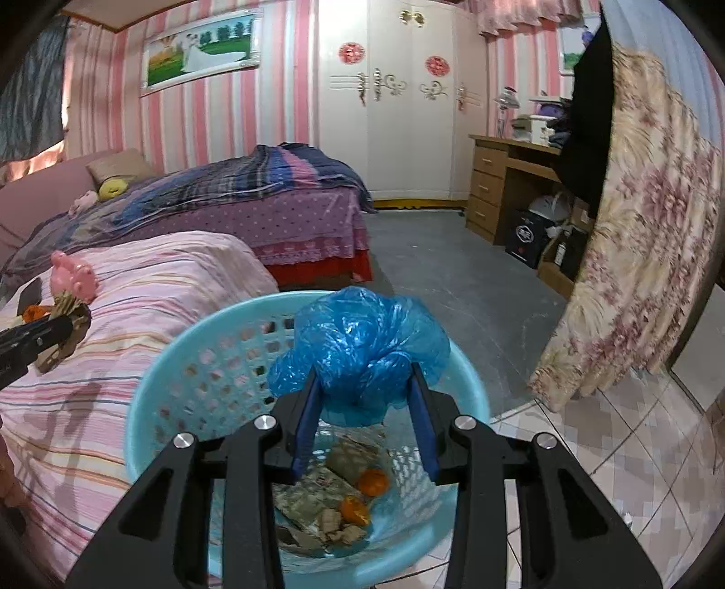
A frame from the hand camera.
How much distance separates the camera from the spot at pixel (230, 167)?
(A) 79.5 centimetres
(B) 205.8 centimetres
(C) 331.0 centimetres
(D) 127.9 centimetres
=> D
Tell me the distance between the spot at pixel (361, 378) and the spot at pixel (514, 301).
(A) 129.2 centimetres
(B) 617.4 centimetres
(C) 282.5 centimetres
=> A
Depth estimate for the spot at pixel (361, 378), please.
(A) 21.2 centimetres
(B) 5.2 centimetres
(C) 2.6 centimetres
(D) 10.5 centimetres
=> D
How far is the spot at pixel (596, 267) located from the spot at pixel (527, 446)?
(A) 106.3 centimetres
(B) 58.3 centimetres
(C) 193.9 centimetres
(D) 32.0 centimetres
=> B
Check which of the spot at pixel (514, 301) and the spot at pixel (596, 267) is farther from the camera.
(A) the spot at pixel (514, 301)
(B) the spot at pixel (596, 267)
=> A
